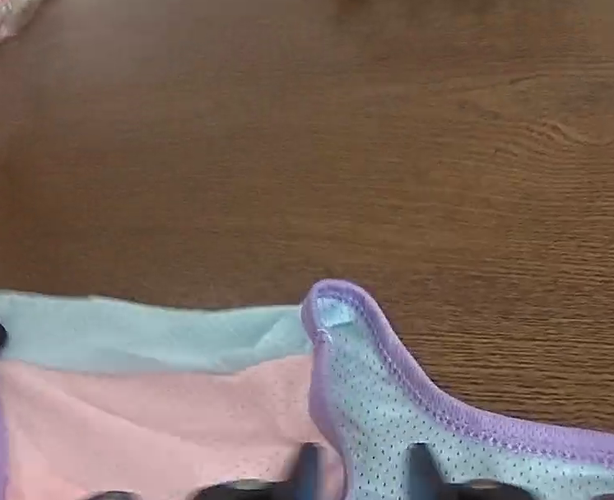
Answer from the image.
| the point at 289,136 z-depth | 29.8 cm. |
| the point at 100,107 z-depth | 39.7 cm. |
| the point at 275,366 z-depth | 20.5 cm. |
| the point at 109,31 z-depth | 49.3 cm. |
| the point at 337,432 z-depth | 18.3 cm. |
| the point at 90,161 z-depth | 35.3 cm. |
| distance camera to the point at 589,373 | 17.2 cm. |
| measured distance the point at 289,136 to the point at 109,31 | 28.9 cm. |
